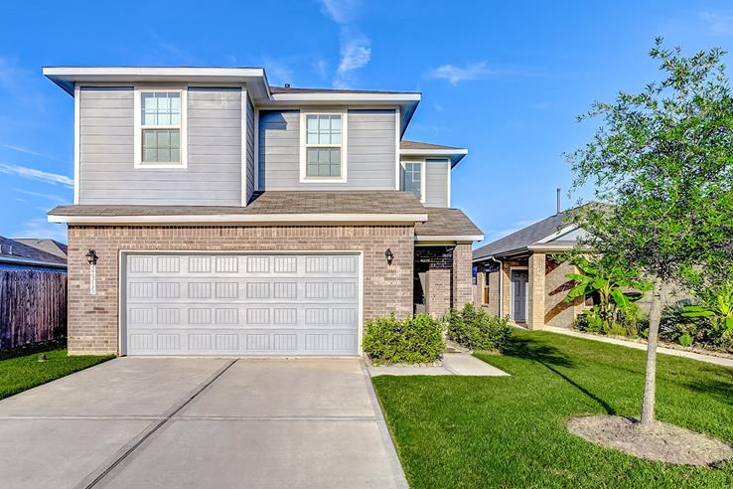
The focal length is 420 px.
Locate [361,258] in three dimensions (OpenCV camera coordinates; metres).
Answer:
(-0.16, 0.31, 8.58)

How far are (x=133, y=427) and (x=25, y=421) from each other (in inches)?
54.6

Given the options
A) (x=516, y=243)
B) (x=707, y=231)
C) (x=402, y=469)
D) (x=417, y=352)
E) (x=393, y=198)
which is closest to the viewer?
(x=402, y=469)

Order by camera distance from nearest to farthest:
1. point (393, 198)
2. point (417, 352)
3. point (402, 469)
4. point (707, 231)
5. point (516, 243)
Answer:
point (402, 469), point (707, 231), point (417, 352), point (393, 198), point (516, 243)

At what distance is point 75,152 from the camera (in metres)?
8.70

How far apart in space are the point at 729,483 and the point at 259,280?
7201mm

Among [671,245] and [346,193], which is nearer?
[671,245]

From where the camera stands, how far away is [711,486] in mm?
3563

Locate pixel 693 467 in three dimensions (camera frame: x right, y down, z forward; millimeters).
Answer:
(2898, 2003, 3932)

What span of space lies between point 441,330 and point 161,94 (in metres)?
7.70

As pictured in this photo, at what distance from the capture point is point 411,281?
8.57 metres

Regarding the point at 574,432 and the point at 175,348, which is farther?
the point at 175,348

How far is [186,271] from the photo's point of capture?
8.36 metres

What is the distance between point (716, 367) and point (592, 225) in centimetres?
605

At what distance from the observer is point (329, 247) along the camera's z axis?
335 inches

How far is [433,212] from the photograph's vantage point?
12.7 metres

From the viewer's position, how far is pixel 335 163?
32.8 feet

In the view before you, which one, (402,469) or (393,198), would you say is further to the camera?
(393,198)

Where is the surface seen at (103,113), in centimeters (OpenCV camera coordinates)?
(-573, -283, 874)

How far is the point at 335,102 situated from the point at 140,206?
4925mm

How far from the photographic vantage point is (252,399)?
560 centimetres

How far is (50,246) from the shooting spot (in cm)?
2412

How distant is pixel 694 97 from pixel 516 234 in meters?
15.0
